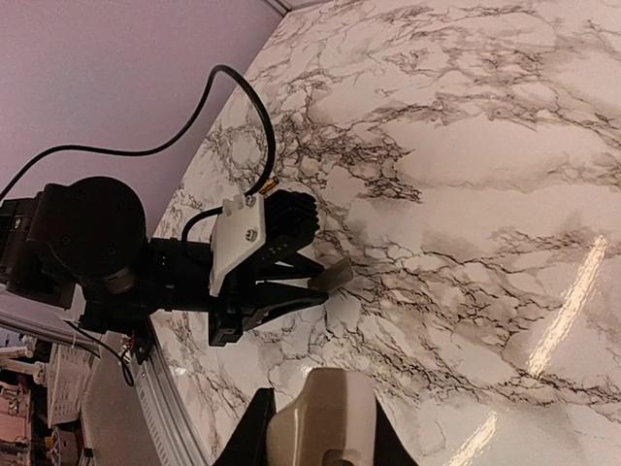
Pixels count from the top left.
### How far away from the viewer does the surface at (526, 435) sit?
Roughly 156 mm from the viewpoint.

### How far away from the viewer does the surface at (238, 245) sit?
Roughly 207 mm from the viewpoint.

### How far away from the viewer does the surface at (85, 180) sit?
Roughly 158 mm from the viewpoint.

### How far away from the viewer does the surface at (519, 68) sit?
Roughly 244 mm from the viewpoint.

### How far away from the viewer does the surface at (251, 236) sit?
Roughly 200 mm from the viewpoint.

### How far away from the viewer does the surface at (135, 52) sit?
Roughly 593 mm from the viewpoint.

